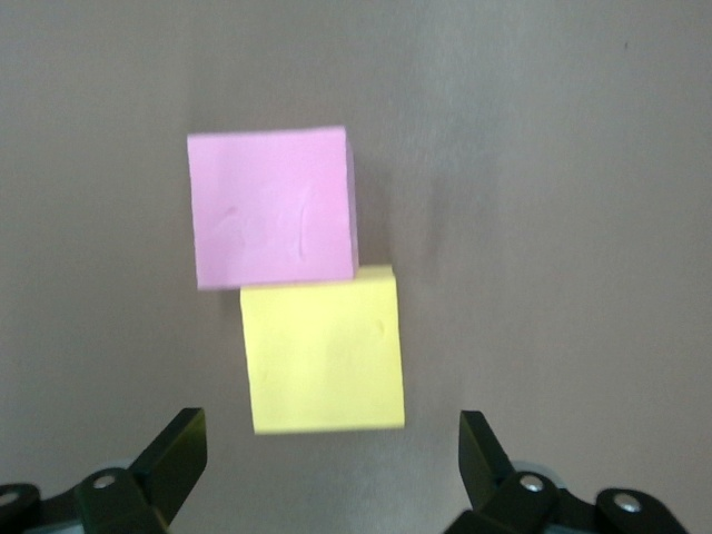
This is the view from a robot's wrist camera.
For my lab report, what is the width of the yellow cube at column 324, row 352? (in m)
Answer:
0.062 m
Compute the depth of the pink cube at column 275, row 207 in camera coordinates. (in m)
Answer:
0.168 m
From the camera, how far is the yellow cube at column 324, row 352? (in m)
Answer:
0.174 m
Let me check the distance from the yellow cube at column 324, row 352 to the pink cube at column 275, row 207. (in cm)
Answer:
6.1 cm
